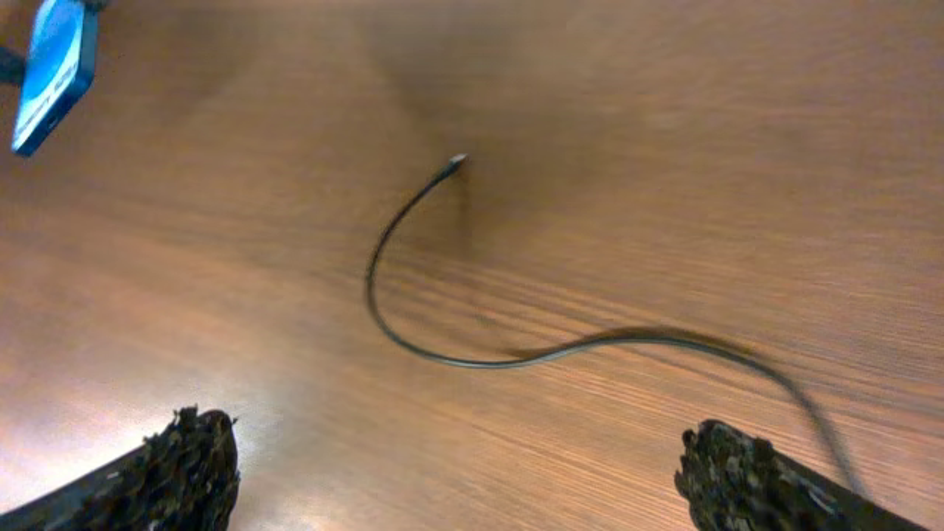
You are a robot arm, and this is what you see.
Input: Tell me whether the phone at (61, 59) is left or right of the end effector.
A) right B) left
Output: B
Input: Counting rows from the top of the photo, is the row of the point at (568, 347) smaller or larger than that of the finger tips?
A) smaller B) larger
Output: A
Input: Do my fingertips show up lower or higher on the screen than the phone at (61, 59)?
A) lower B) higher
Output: A
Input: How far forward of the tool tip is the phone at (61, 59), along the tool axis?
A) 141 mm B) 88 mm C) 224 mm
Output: C
